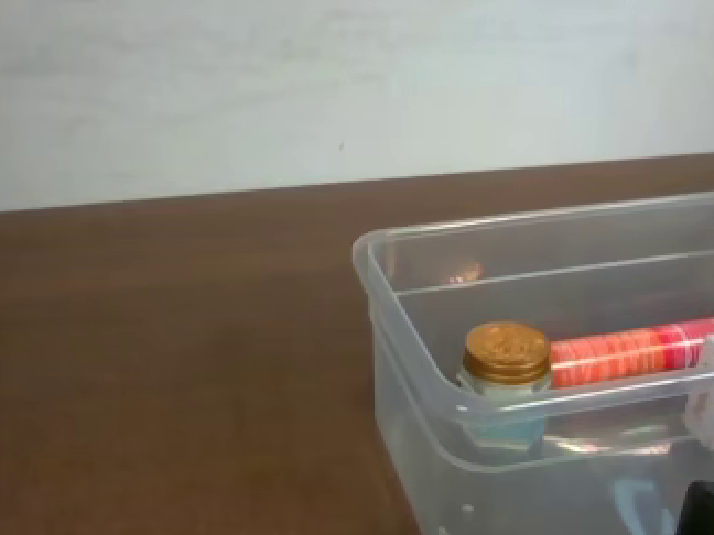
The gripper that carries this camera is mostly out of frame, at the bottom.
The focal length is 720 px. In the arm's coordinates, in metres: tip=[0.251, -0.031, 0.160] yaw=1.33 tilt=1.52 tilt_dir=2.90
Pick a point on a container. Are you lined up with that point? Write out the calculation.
Container: at (510, 516)
Going straight down, the gripper lands: below the picture
Offset right in the picture ≈ 0.064 m
Offset up in the picture ≈ 0.117 m
Picture right, in the arm's axes = (cos(yaw), sin(yaw)) = (cos(1.33), sin(1.33)) = (0.238, 0.971)
Picture up, in the arm's axes = (-sin(yaw), cos(yaw)) = (-0.971, 0.238)
Move = offset right * picture right + offset up * picture up = 0.064 * (0.238, 0.971) + 0.117 * (-0.971, 0.238) = (-0.098, 0.090) m
Target = tip + move = (0.251, -0.031) + (-0.098, 0.090) = (0.153, 0.059) m
Length of the move = sqrt((-0.098)^2 + 0.090^2) = 0.133 m
Lined up (within 0.02 m)? 0.133 >= 0.02, so no
